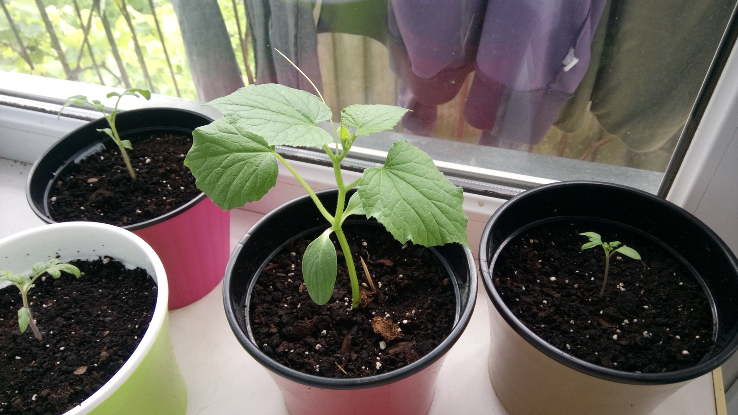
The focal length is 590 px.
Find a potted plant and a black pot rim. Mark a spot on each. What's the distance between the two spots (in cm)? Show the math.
Potted plant: at (141, 195), depth: about 47.3 cm
Black pot rim: at (340, 382), depth: about 32.1 cm
Difference in the image plane: about 19.6 cm
Depth difference = 47.3 - 32.1 = 15.2 cm
Total distance = sqrt(difference in the image plane^2 + depth difference^2) = sqrt(19.6^2 + 15.2^2) = 24.8 cm
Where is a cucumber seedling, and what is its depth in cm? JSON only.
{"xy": [377, 195], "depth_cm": 30.5}
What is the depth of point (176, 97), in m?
0.57
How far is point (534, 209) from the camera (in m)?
0.43
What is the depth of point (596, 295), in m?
0.40
